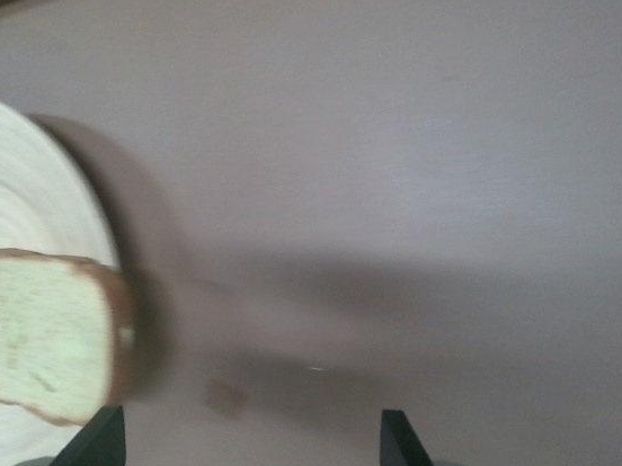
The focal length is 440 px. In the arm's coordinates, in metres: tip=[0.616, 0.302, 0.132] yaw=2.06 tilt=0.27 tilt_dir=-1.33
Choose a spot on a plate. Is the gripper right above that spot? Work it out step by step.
Plate: at (1, 186)
Where the gripper would land: (320, 339)
Gap right in the image ≈ -0.236 m
Gap up in the image ≈ 0.111 m
Image right, in the arm's axes = (cos(yaw), sin(yaw)) = (cos(2.06), sin(2.06)) = (-0.470, 0.883)
Image up, in the arm's axes = (-sin(yaw), cos(yaw)) = (-0.883, -0.470)
Move = gap right × image right + gap up × image up = -0.236 × (-0.470, 0.883) + 0.111 × (-0.883, -0.470) = (0.013, -0.261) m
Target = tip + move = (0.616, 0.302) + (0.013, -0.261) = (0.629, 0.041) m
Distance to move = √(0.013² + (-0.261)²) = 0.261 m
Lined up (within 0.02 m)? 0.261 ≥ 0.02, so no
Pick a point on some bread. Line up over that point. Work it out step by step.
Bread: at (61, 310)
Where the gripper would land: (320, 339)
Gap right in the image ≈ -0.157 m
Gap up in the image ≈ 0.025 m
Image right, in the arm's axes = (cos(yaw), sin(yaw)) = (cos(2.06), sin(2.06)) = (-0.470, 0.883)
Image up, in the arm's axes = (-sin(yaw), cos(yaw)) = (-0.883, -0.470)
Move = gap right × image right + gap up × image up = -0.157 × (-0.470, 0.883) + 0.025 × (-0.883, -0.470) = (0.052, -0.150) m
Target = tip + move = (0.616, 0.302) + (0.052, -0.150) = (0.668, 0.152) m
Distance to move = √(0.052² + (-0.150)²) = 0.159 m
Lined up already (within 0.02 m)? 0.159 ≥ 0.02, so no
